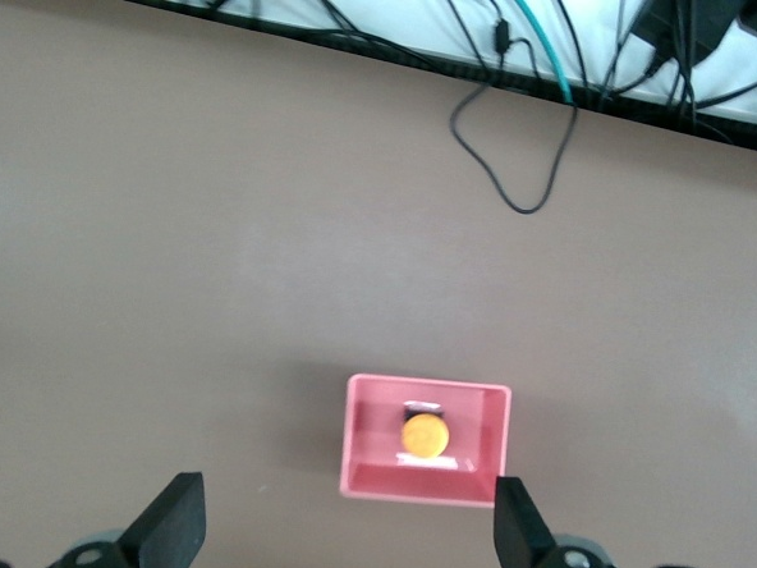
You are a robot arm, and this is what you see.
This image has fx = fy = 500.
Q: What distance lies between the pink-red box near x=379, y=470 and the tips of the gripper in centimeters?
A: 35
Q: If we only count the gripper's forward direction, how far is the yellow button from the fingertips in centimeters?
A: 26
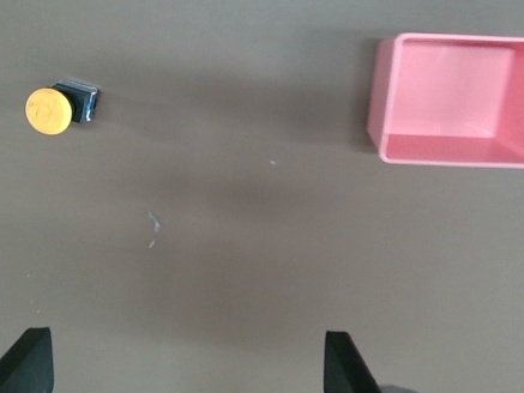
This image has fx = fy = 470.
Q: What distance lies between the yellow button and the tips of the gripper in centimeters?
A: 28
Q: If we only count the gripper's forward direction, how far is the pink-red box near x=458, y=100 from the fingertips in centimeters?
A: 30
